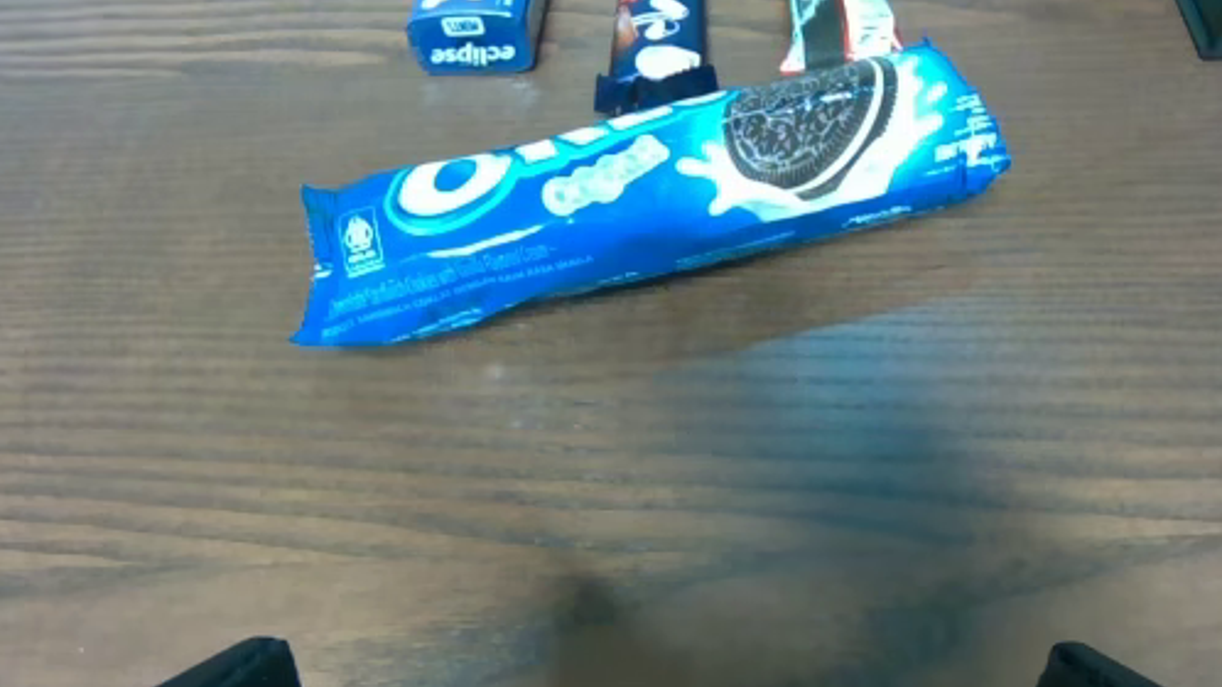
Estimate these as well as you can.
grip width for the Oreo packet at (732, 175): 41 millimetres.
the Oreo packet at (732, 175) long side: 170 millimetres.
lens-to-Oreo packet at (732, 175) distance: 193 millimetres.
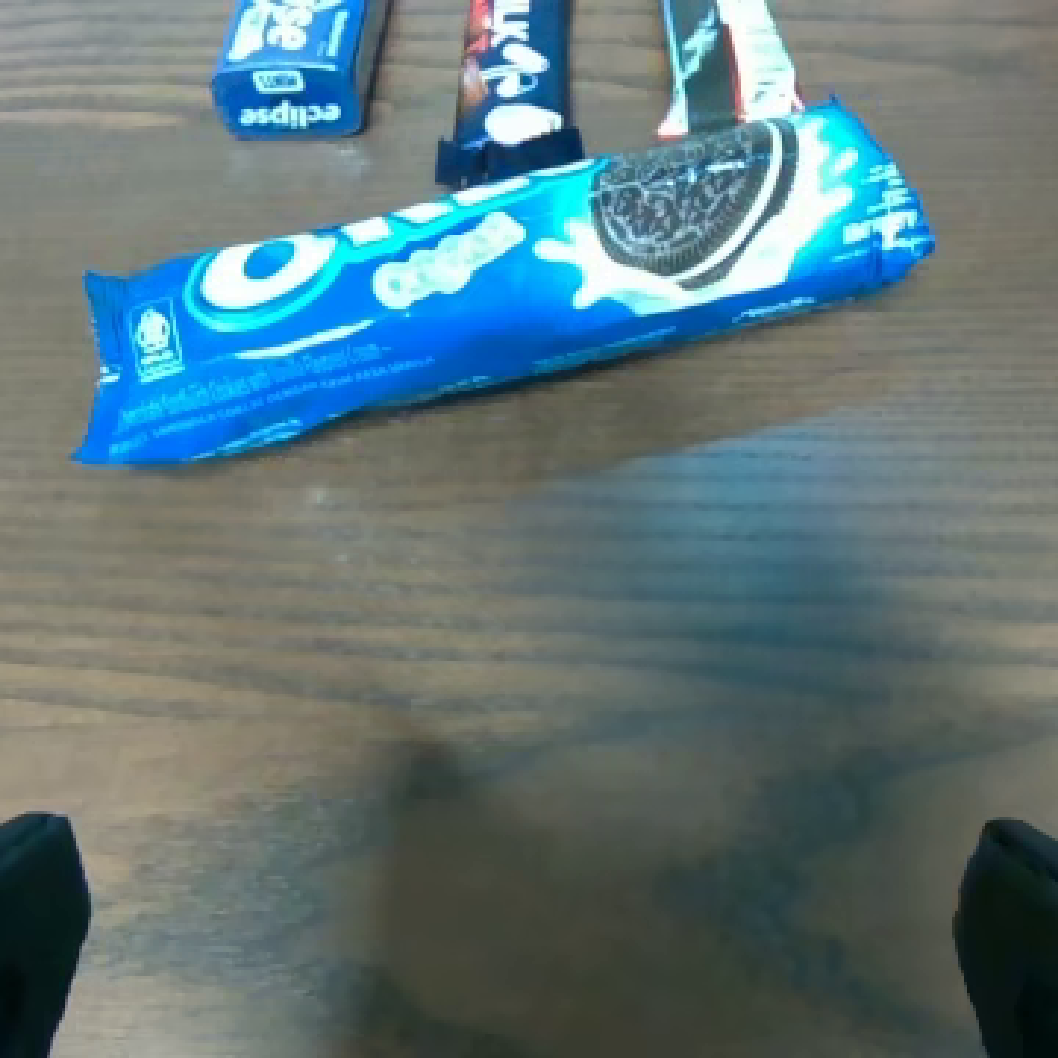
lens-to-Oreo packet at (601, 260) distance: 193 millimetres.
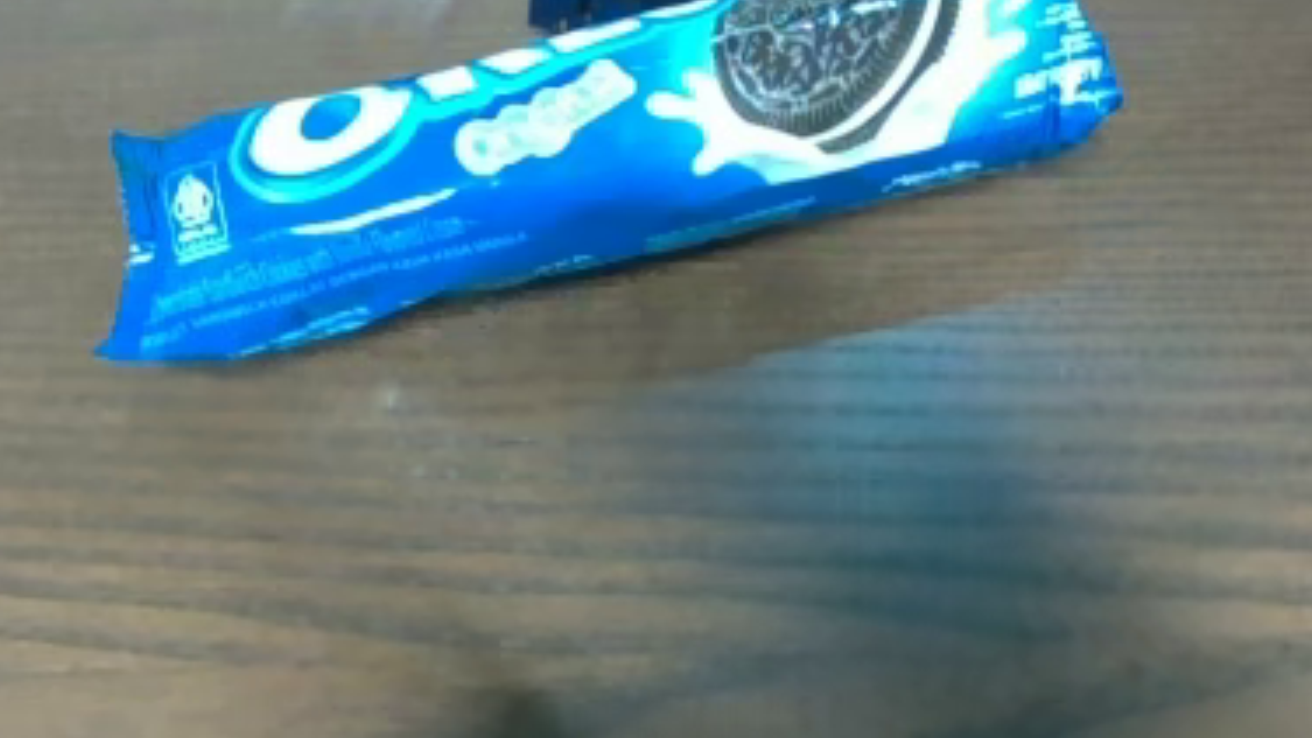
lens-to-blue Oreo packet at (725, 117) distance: 193 millimetres.
